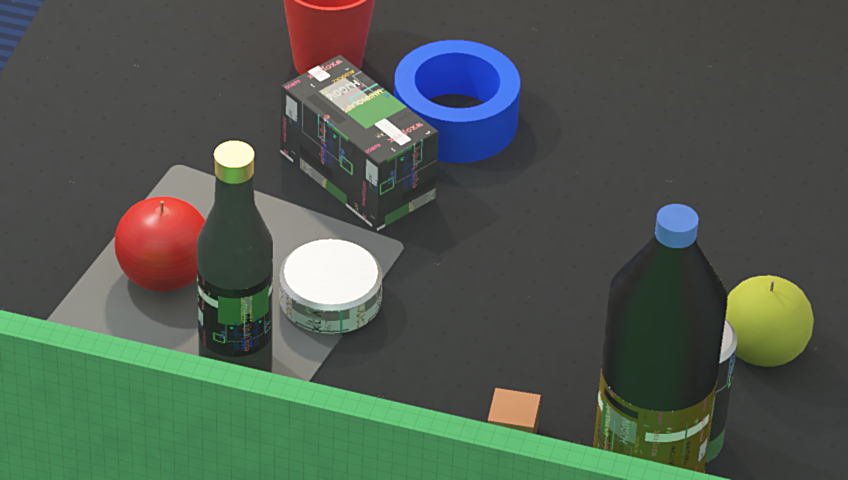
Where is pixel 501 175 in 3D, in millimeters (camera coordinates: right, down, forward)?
(68, -56, 2851)

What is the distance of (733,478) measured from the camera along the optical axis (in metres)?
2.597

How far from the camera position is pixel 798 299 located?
104.62 inches

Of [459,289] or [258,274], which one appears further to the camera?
[459,289]

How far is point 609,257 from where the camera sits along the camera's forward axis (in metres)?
2.780

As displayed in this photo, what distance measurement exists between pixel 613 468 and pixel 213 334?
0.613 metres

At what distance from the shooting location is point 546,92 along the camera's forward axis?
293.5cm

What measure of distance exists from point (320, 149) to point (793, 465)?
19.81 inches

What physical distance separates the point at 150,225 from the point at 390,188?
0.717 feet

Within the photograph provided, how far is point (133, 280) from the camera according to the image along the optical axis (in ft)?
8.868

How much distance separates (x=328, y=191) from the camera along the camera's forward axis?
282.8 centimetres

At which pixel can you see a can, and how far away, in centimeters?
(330, 286), 268.8 centimeters

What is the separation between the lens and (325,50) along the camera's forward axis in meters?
2.899

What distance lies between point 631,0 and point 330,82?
36.2 cm

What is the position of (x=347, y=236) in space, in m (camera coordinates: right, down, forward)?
(-0.065, -0.003, 2.784)

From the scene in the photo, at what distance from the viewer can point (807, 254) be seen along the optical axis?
2791 millimetres

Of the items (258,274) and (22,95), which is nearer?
(258,274)

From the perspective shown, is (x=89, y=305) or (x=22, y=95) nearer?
(x=89, y=305)
